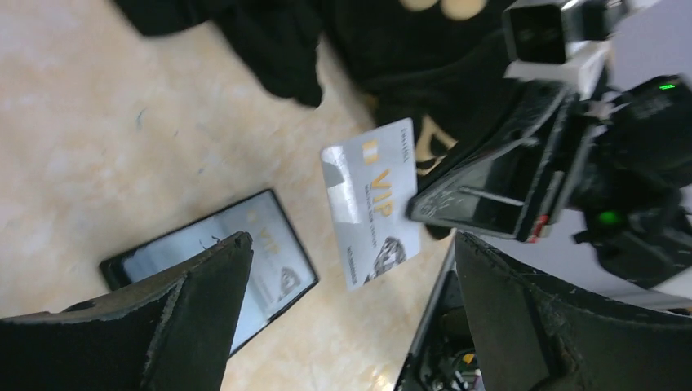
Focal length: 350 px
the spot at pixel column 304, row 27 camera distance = 38.0cm
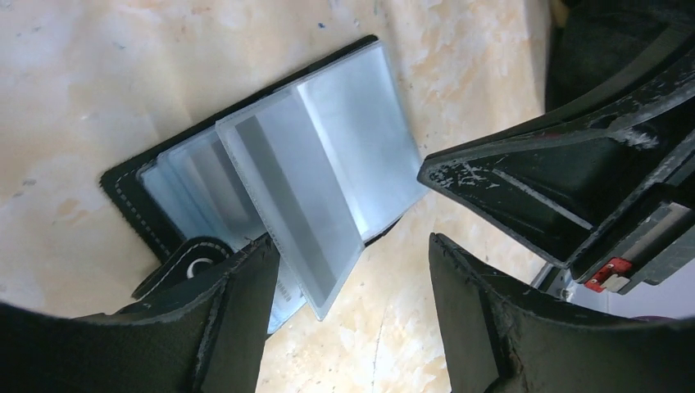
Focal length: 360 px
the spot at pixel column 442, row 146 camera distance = 26.3cm
